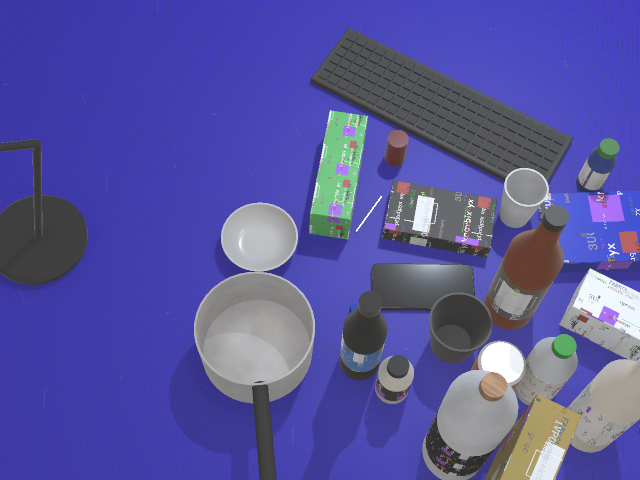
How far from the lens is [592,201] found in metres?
1.50

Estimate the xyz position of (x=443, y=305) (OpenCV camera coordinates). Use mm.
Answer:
(180, 95, 1377)

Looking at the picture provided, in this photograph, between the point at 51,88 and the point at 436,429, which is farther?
the point at 51,88

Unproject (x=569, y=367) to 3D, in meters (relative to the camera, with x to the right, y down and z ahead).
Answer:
(0.333, 0.170, 1.263)

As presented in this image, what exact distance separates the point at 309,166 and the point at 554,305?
44.9 cm

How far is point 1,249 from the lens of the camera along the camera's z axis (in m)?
1.46

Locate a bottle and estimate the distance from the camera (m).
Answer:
(548, 368), 1.264 m

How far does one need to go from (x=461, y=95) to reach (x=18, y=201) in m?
0.75

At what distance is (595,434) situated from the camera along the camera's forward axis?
4.204ft

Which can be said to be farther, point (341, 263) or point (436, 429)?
point (341, 263)

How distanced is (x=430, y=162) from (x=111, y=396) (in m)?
0.63

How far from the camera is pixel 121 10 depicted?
5.537ft

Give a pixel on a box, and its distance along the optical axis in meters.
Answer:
(440, 219), 1.478 meters

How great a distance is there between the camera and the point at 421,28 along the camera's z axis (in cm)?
168.6

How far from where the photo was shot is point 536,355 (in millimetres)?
1279

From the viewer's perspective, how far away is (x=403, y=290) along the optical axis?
57.14 inches

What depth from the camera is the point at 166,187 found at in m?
1.53

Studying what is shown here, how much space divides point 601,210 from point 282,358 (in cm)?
55.4
